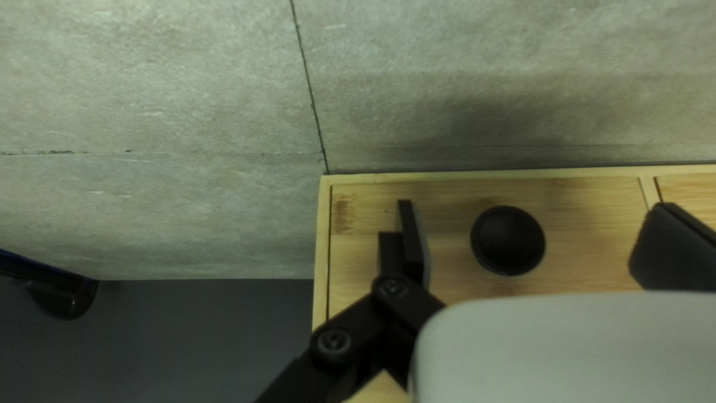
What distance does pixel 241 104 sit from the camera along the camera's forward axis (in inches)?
6.28

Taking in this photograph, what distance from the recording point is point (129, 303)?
49.4cm

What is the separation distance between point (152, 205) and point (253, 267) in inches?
7.09

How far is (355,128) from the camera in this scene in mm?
176

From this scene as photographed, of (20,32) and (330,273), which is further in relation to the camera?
(330,273)

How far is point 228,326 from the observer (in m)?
0.484

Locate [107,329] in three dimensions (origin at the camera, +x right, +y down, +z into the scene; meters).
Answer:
(-0.306, 0.156, 0.488)

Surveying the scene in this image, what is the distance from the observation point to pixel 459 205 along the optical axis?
194mm

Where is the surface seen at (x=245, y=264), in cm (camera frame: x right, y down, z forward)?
(-11.6, 6.4, 41.1)

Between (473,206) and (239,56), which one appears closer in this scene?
(239,56)

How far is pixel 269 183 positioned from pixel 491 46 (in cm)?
14.3

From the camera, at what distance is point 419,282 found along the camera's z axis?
11.4 cm

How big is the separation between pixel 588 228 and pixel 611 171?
0.113 feet

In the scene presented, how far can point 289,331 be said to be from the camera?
48.1 centimetres

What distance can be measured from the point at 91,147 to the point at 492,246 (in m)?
0.192

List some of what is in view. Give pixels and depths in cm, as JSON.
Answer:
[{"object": "round black knob", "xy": [507, 241], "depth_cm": 17.3}]

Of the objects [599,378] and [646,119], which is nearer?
[599,378]

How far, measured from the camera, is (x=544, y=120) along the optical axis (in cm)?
17.0
